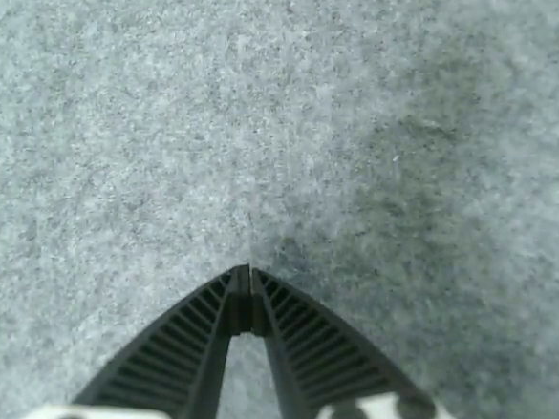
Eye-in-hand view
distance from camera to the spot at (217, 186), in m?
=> ~0.163 m
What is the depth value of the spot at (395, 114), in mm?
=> ~158 mm
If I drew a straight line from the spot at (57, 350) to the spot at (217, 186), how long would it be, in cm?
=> ~8.3 cm
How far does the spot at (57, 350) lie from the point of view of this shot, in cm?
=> ~15.8 cm
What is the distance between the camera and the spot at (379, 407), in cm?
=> ~7.4 cm
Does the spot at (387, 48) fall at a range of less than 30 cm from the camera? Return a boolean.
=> true
